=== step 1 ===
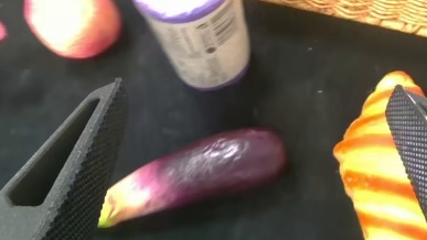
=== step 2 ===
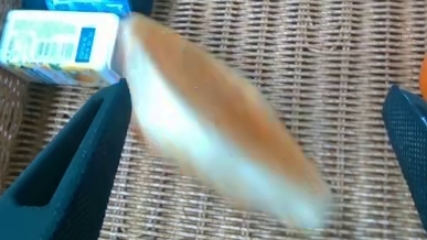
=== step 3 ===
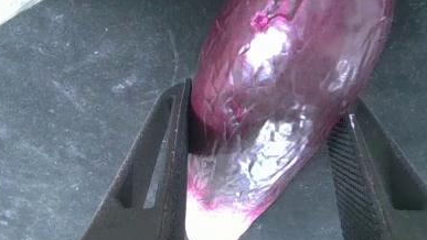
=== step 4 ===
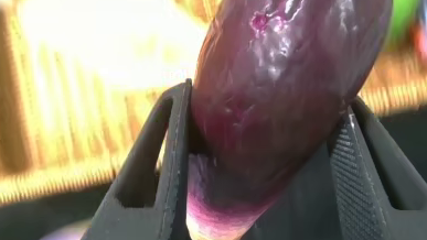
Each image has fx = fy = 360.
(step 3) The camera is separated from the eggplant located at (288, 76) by 3.4 inches.
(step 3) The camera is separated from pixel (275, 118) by 3.7 inches.
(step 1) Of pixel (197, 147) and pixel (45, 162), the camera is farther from pixel (197, 147).
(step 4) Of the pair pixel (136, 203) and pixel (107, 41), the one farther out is pixel (107, 41).
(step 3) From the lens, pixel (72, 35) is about 5.2 inches away.
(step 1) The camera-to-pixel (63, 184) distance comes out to 3.4 inches.
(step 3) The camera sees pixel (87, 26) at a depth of 5.1 inches.
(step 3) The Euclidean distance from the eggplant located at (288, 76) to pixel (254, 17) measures 0.6 inches.
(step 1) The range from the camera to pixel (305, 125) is 11.2 inches.
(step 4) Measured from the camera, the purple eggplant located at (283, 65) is 3.3 inches away.
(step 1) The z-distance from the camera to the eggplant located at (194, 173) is 10.0 inches.
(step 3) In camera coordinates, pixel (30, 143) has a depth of 7.0 inches.
